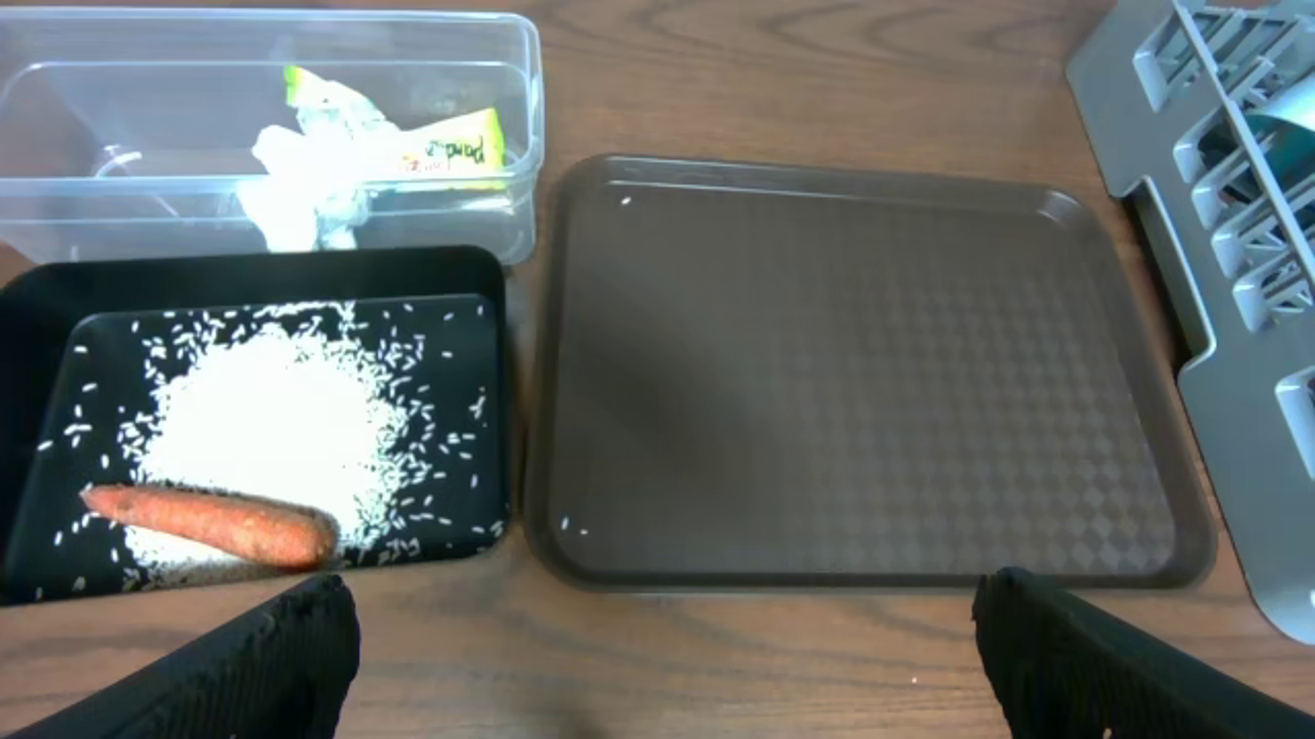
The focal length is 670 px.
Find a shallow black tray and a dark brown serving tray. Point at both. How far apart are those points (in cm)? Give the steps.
Shallow black tray: pixel (500, 411), depth ~ 39.5 cm
Dark brown serving tray: pixel (843, 370), depth ~ 43.1 cm
Offset in the image plane ~ 21.4 cm
Depth offset = 43.1 - 39.5 = 3.6 cm
Total distance = sqrt(offset in the image plane**2 + depth offset**2) = sqrt(21.4**2 + 3.6**2) = 21.7 cm
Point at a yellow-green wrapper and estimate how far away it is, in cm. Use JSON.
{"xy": [444, 142], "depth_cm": 46.0}
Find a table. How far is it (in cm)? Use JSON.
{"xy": [514, 657], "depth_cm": 34.3}
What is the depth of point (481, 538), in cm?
36.4
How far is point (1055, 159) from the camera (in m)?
0.535
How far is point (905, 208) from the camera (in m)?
0.497
